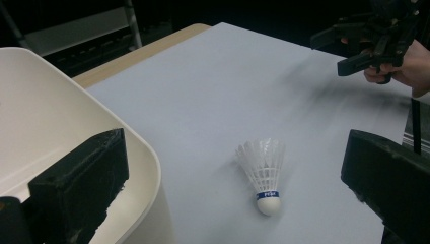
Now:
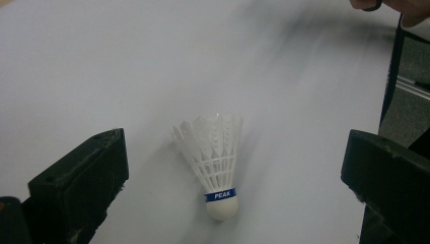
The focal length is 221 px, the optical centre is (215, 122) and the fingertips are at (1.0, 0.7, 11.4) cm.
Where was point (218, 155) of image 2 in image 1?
[268, 165]
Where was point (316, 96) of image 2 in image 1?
[340, 140]
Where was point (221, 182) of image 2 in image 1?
[270, 186]
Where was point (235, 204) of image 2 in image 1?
[279, 203]
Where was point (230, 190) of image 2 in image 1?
[275, 192]
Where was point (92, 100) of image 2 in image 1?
[181, 130]
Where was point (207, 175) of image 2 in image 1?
[260, 179]
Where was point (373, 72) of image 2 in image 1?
[389, 127]
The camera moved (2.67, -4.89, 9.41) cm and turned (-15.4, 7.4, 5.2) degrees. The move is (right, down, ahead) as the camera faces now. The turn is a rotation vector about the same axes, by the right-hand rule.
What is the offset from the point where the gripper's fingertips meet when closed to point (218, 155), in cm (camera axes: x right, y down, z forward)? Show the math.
Match in image 1: (268, 165)
Lens distortion: small
Without the rotation = (268, 165) rotated by (15.4, -7.4, -5.2) degrees = (239, 101)
Parallax in y = 101 - 155 = -54 px
Pixels from centre = 101 - 122 = -21 px
Depth = (focal length · move down - pixels from centre · move ahead) / parallax = (221 · (-4.89) - (-21) · 9.41) / (-54) = (-1080.69 - (-197.61)) / (-54) = -883.08 / (-54) = 16.4 cm
Right of the camera = (x - centre x) · depth / focal length = (218 - 215) · 16.4 / 221 = 0.2 cm
Down from the camera = (y - centre y) · depth / focal length = (155 - 122) · 16.4 / 221 = 2.4 cm
Offset = (right, down, depth) - fingertips = (0.2, 2.4, 16.4) - (1.0, 0.7, 11.4) = (-0.8, 1.7, 5.0) cm
Between the fingers? no
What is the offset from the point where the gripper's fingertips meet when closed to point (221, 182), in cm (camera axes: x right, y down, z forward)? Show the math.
Match in image 1: (270, 186)
Lens distortion: small
Without the rotation = (270, 186) rotated by (15.4, -7.4, -5.2) degrees = (242, 121)
Parallax in y = 121 - 182 = -61 px
Pixels from centre = 121 - 122 = -1 px
Depth = (focal length · move down - pixels from centre · move ahead) / parallax = (221 · (-4.89) - (-1) · 9.41) / (-61) = (-1080.69 - (-9.41)) / (-61) = -1071.28 / (-61) = 17.6 cm
Right of the camera = (x - centre x) · depth / focal length = (221 - 215) · 17.6 / 221 = 0.5 cm
Down from the camera = (y - centre y) · depth / focal length = (182 - 122) · 17.6 / 221 = 4.8 cm
Offset = (right, down, depth) - fingertips = (0.5, 4.8, 17.6) - (1.0, 0.7, 11.4) = (-0.5, 4.1, 6.2) cm
Between the fingers? no
